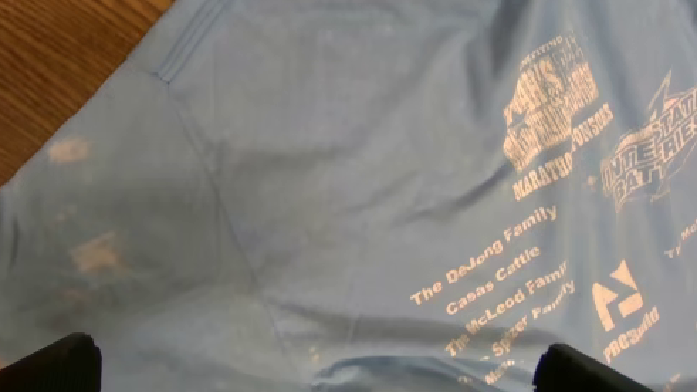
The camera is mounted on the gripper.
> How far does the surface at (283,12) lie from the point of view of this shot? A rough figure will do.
Approx. 0.24 meters
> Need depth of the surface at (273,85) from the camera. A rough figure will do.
Approx. 0.24 meters
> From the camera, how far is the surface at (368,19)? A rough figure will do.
Approx. 0.26 meters
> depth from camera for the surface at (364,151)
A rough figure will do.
Approx. 0.27 meters
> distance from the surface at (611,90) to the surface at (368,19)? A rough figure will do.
Approx. 0.17 meters
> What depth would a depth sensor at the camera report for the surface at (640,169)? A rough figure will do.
Approx. 0.33 meters
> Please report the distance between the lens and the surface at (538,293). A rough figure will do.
Approx. 0.32 meters
